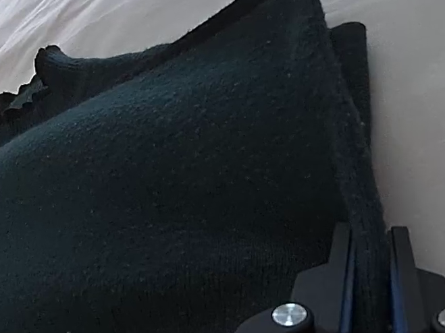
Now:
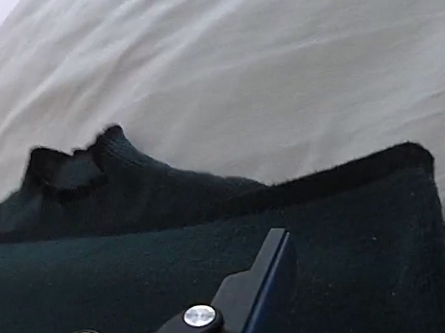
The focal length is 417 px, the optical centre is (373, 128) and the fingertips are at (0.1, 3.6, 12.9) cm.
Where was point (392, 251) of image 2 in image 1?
[285, 46]
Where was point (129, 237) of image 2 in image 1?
[63, 111]
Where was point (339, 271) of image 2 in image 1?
[244, 73]
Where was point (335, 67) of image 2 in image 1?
out of view
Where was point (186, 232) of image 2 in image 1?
[114, 91]
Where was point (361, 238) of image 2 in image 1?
[259, 45]
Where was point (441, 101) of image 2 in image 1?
out of view
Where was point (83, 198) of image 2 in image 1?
[28, 112]
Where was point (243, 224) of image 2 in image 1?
[163, 68]
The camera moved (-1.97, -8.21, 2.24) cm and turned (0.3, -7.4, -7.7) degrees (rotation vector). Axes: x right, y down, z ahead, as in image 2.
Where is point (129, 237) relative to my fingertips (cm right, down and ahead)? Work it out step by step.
Match in image 1: (63, 111)
Lens distortion: too large to triangulate
Estimated depth ≈ 17.8 cm
Right of the camera ≈ -12.3 cm
Down from the camera ≈ 5.5 cm
Offset = (right, down, depth) - fingertips = (-12.3, 5.5, 17.8) - (0.1, 3.6, 12.9) = (-12.4, 1.9, 4.9) cm
Between the fingers? no
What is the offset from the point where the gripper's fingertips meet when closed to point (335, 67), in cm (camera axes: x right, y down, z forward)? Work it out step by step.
Match in image 1: out of view, so can't triangulate
Estimated depth ≈ 24.4 cm
Right of the camera = (x - centre x) × depth / focal length = (335 - 373) × 24.4 / 417 = -2.2 cm
Down from the camera = (y - centre y) × depth / focal length = (67 - 128) × 24.4 / 417 = -3.6 cm
Offset = (right, down, depth) - fingertips = (-2.2, -3.6, 24.4) - (0.1, 3.6, 12.9) = (-2.3, -7.2, 11.5) cm
Between the fingers? no
